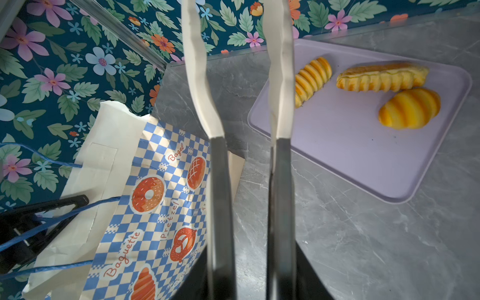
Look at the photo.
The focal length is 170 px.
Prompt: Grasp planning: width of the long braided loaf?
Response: ~57 millimetres

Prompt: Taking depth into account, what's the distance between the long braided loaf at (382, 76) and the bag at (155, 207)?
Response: ~448 millimetres

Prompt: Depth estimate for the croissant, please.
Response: ~297 millimetres

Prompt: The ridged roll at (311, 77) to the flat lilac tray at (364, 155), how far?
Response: ~196 millimetres

